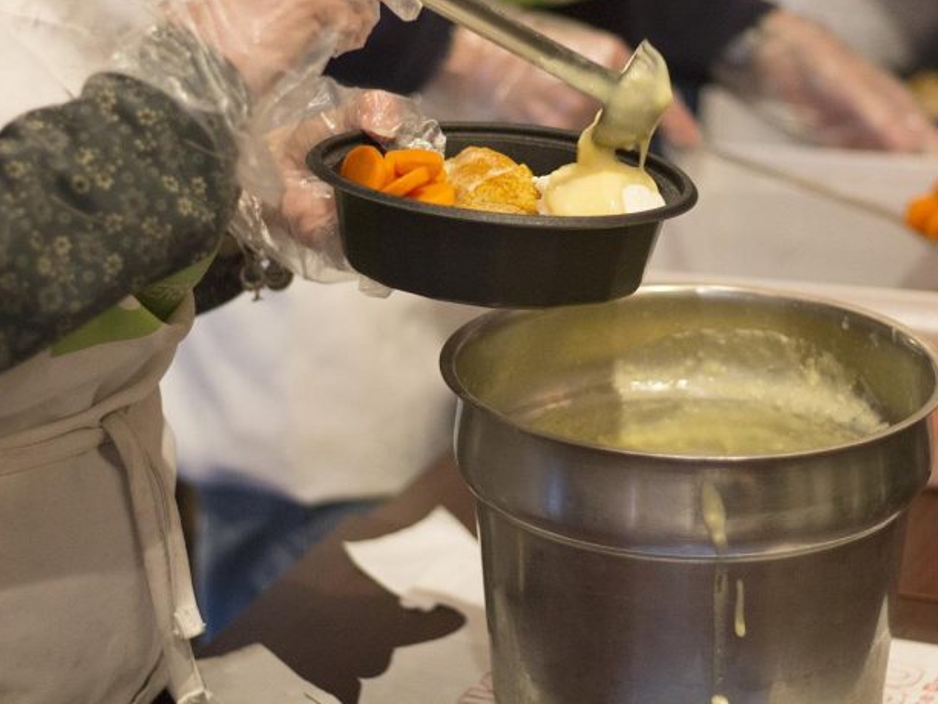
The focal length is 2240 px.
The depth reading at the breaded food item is 111.2 centimeters.
